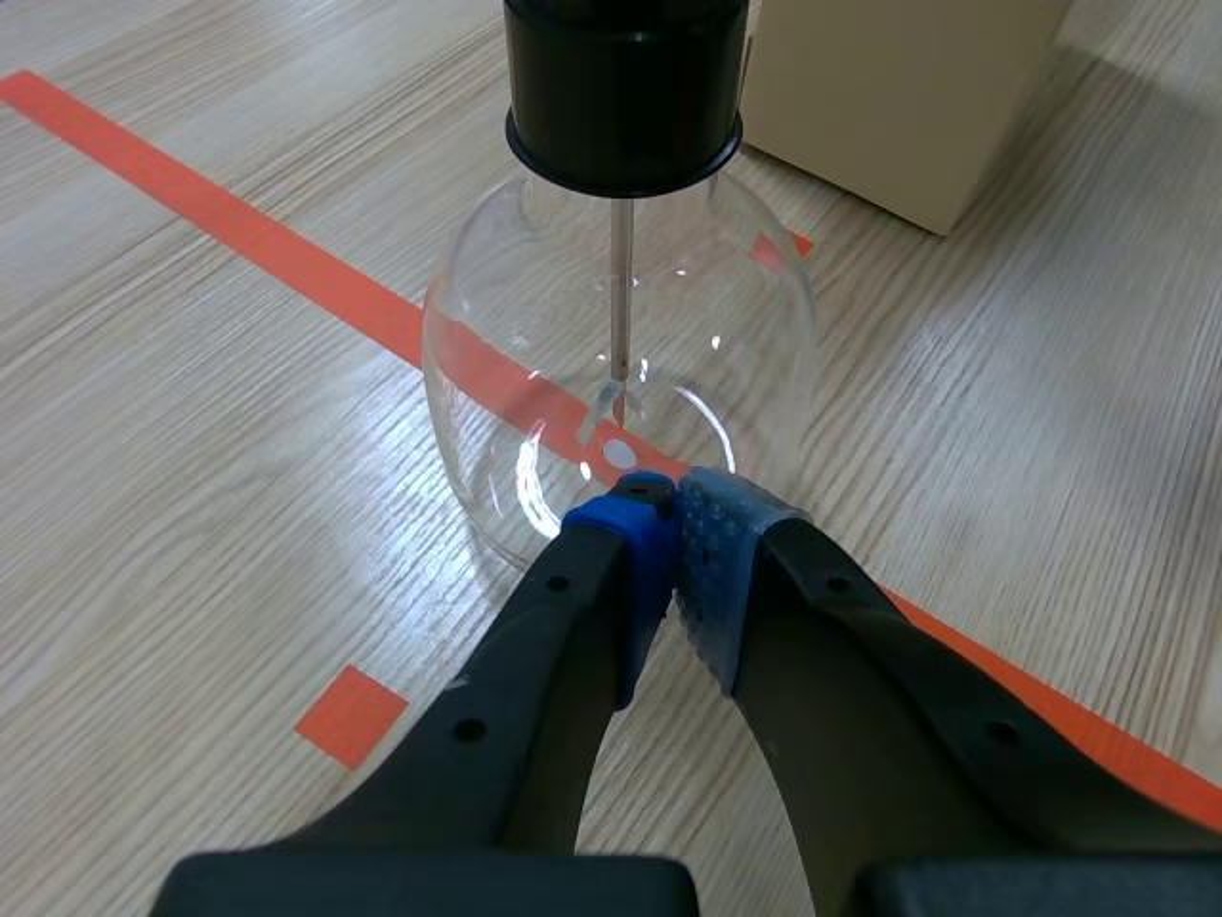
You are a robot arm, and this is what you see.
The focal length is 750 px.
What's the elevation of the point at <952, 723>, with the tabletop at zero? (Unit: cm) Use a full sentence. Measured up from the tabletop, the point at <952, 723> is at 12 centimetres.
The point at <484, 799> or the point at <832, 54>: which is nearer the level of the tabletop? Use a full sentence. The one that's lower is the point at <832, 54>.
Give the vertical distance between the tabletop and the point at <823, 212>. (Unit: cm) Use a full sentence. The point at <823, 212> is 0 centimetres above the tabletop.
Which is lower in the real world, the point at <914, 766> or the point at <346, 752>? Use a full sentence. Of the point at <914, 766> and the point at <346, 752>, the point at <346, 752> is lower.
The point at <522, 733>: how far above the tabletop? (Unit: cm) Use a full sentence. Measured up from the tabletop, the point at <522, 733> is at 12 centimetres.
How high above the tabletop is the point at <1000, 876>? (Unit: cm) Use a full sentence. Relative to the tabletop, the height of the point at <1000, 876> is 14 centimetres.
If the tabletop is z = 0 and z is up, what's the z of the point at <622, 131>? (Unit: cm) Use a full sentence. Relative to the tabletop, the height of the point at <622, 131> is 12 centimetres.
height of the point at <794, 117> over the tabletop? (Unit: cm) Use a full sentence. The point at <794, 117> is 2 centimetres above the tabletop.
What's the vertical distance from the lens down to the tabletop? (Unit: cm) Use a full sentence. The camera is 19 centimetres above the tabletop.
